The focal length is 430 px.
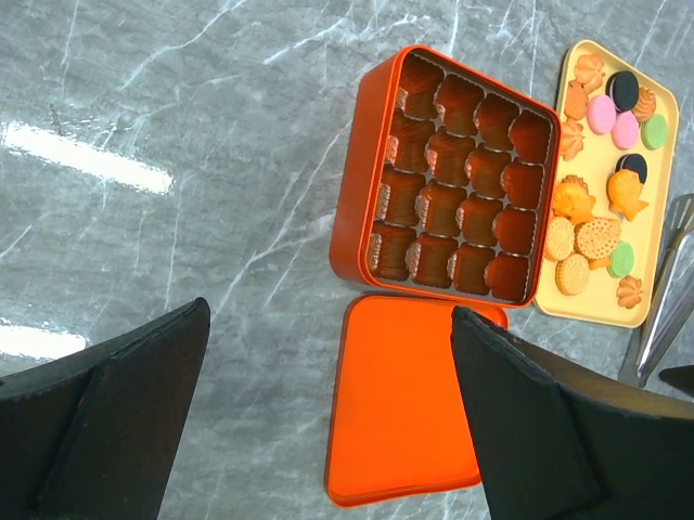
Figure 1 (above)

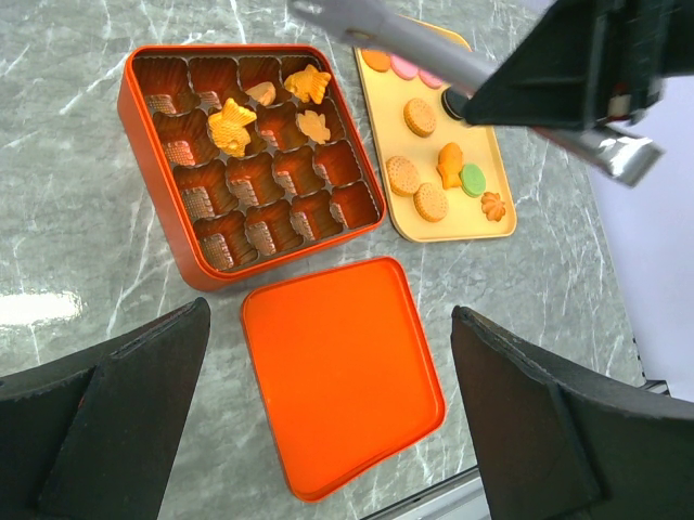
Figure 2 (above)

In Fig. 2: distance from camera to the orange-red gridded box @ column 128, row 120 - 33 centimeters
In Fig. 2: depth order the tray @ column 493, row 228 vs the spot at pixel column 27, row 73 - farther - the tray @ column 493, row 228
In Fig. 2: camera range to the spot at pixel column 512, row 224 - 58 centimeters
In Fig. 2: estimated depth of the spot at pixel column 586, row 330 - 64 centimeters
